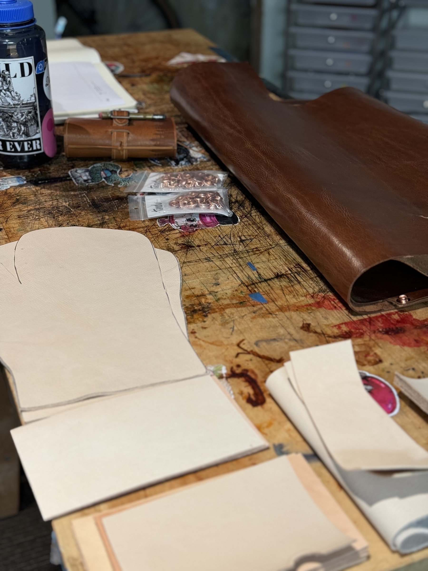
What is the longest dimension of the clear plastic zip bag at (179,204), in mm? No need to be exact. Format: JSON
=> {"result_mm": 122}
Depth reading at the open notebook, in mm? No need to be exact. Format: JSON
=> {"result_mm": 1429}
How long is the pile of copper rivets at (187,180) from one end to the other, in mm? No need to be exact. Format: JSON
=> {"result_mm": 76}
